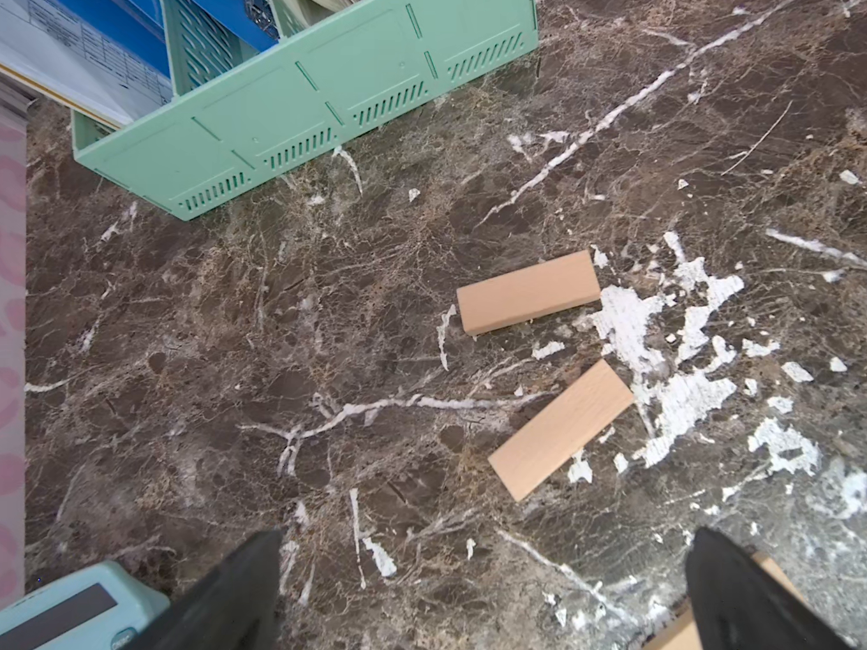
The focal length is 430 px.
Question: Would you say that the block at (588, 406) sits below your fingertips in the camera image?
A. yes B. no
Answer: B

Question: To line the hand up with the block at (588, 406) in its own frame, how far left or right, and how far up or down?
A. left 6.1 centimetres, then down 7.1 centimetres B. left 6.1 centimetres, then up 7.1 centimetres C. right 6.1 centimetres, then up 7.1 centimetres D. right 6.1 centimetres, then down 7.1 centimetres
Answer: D

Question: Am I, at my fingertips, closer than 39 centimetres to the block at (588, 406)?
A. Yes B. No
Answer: A

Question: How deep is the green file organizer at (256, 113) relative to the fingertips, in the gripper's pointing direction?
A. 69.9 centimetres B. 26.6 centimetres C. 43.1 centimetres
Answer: B

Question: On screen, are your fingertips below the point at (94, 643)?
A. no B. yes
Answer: A

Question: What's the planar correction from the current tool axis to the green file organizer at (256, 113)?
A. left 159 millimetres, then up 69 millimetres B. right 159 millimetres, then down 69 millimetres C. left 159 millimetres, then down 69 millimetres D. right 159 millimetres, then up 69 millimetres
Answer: A

